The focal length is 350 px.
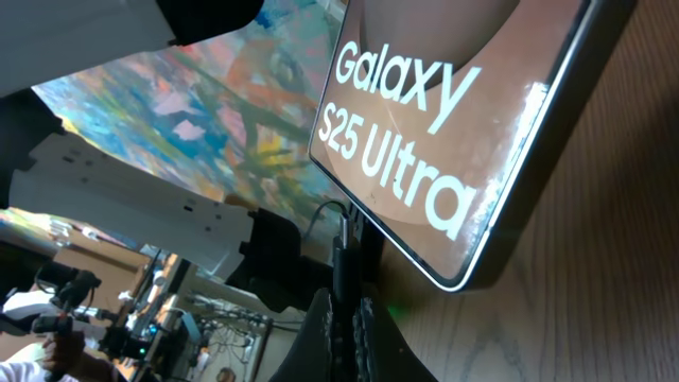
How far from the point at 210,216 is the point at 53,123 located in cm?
15.5

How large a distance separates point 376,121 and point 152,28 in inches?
7.17

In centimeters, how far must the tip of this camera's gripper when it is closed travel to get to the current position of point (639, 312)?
22.0

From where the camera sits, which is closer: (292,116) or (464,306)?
(464,306)

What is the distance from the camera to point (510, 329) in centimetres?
26.7

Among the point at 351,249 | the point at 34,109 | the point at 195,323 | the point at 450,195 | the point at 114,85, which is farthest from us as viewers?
the point at 195,323

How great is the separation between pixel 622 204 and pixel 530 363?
5.15 inches

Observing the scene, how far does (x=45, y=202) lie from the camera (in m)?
0.280

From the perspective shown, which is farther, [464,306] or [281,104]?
[281,104]

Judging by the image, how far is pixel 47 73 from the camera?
229mm

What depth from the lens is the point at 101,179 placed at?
297mm

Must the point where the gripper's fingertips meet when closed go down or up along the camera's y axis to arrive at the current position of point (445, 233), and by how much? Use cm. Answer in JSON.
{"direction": "up", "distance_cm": 2.7}

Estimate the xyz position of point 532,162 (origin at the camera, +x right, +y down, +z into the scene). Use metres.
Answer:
(0.029, -0.004, 0.050)

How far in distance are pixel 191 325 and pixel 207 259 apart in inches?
43.69

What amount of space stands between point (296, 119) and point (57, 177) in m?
0.828

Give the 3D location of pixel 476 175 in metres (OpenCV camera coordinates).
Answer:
(0.023, -0.002, 0.057)

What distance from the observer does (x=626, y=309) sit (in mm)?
213

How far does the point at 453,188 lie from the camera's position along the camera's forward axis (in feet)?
0.201

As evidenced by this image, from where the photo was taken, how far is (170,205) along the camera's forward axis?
32.2 cm

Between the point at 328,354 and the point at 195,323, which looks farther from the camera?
the point at 195,323

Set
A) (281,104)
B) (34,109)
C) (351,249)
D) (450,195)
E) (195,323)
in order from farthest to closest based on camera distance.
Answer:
(195,323) > (281,104) > (34,109) > (351,249) > (450,195)

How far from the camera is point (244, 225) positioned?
0.360 meters

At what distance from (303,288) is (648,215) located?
0.303 m

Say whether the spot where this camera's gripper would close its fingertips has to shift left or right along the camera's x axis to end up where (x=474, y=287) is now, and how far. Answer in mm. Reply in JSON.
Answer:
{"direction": "right", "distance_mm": 23}

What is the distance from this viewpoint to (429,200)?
2.62 inches

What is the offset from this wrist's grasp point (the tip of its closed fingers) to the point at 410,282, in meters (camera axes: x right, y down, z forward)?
(0.082, 0.069, 0.288)

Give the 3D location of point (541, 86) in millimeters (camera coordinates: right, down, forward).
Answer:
(29, -15, 49)
